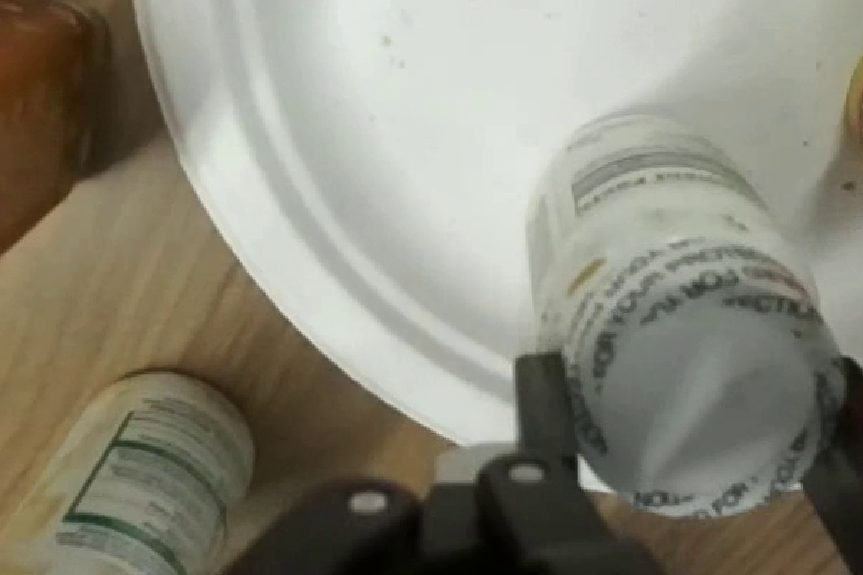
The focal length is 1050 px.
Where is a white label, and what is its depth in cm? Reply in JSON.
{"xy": [646, 200], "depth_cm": 16.6}
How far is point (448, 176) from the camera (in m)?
0.221
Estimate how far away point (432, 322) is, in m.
0.223
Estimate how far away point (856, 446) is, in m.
0.144
